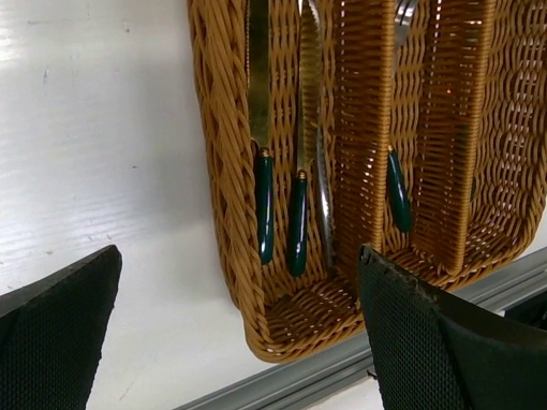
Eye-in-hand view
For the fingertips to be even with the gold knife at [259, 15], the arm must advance 16 cm.
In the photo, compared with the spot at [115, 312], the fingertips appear higher.
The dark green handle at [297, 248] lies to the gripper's right.
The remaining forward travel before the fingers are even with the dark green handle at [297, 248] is 10 cm.
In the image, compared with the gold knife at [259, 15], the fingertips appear lower.
